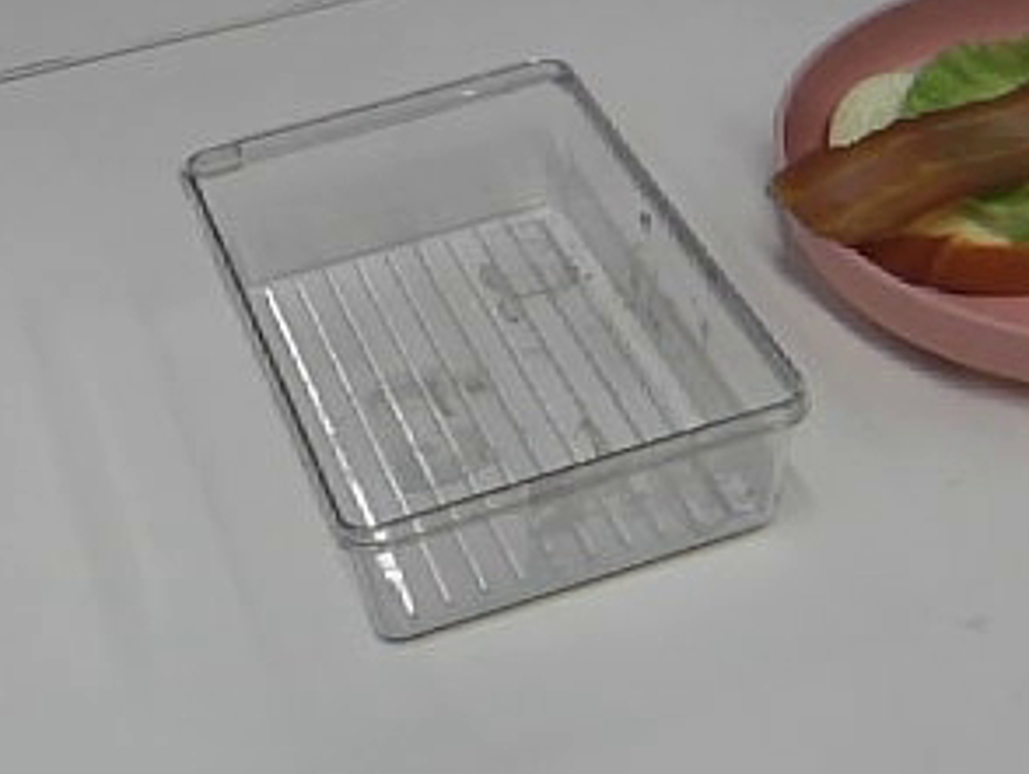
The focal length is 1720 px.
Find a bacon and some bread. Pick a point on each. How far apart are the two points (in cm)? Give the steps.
Bacon: pixel (922, 166), depth ≈ 53.4 cm
Bread: pixel (946, 246), depth ≈ 54.0 cm
Gap across the image ≈ 2.5 cm
Depth gap = 54.0 − 53.4 = 0.6 cm
Total distance = √(gap across the image² + depth gap²) = √(2.5² + 0.6²) = 2.6 cm
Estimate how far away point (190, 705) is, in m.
0.465
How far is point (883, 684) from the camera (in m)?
0.455
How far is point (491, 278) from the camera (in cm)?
58.0
